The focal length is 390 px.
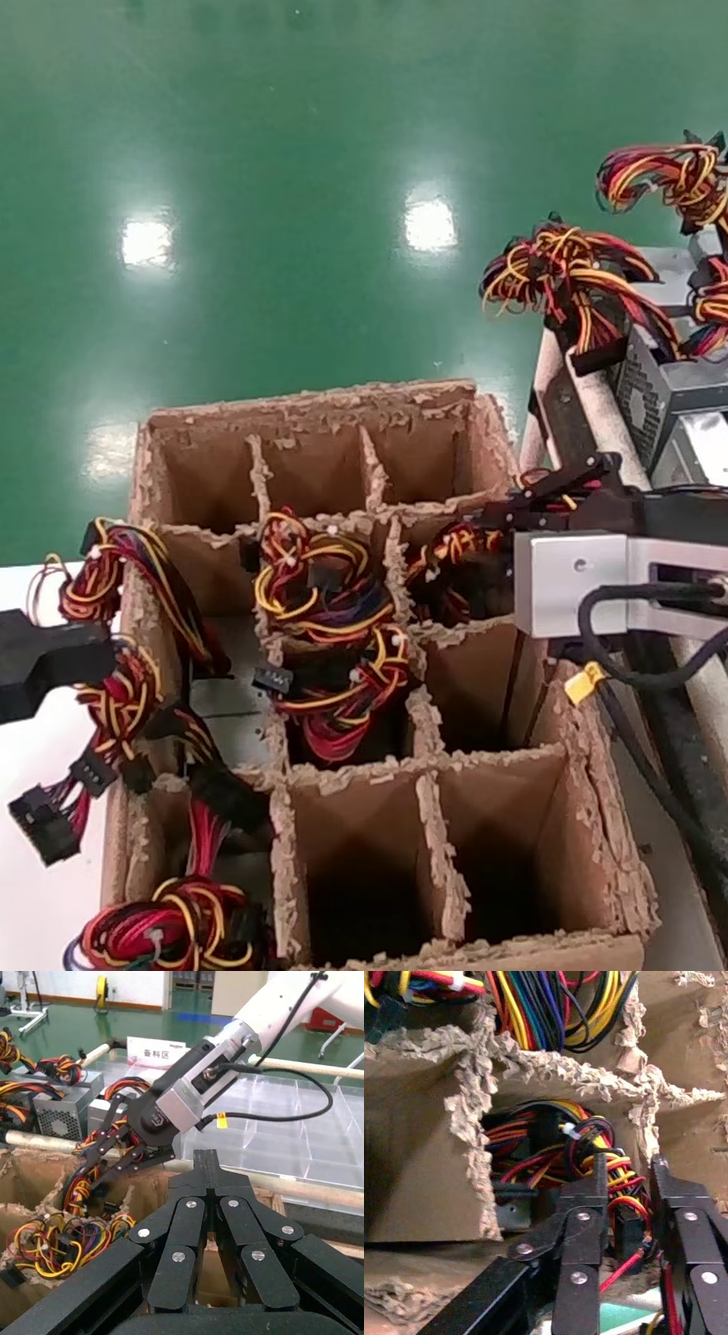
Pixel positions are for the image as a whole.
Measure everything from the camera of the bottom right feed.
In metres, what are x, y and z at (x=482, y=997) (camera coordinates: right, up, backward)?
(-0.024, 0.060, -0.155)

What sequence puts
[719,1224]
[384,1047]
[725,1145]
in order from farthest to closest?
1. [725,1145]
2. [384,1047]
3. [719,1224]

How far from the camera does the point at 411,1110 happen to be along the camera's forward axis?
197 millimetres

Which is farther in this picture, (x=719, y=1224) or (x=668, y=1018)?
(x=668, y=1018)

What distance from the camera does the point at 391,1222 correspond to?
214mm

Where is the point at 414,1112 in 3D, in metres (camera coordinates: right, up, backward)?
(-0.062, 0.019, -0.194)

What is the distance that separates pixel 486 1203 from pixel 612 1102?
4.00 inches

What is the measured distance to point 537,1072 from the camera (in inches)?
6.87

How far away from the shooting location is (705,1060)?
0.279m

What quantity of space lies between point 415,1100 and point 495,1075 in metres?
0.047

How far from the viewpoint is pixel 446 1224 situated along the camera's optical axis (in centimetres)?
16.1

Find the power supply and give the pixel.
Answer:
(565, 1157)

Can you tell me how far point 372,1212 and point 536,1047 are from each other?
14.7 centimetres

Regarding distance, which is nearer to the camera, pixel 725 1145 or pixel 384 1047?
pixel 384 1047

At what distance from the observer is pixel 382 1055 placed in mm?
141

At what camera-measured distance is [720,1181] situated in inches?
10.67

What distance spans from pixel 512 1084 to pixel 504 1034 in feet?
0.101

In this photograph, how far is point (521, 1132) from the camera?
0.206 m
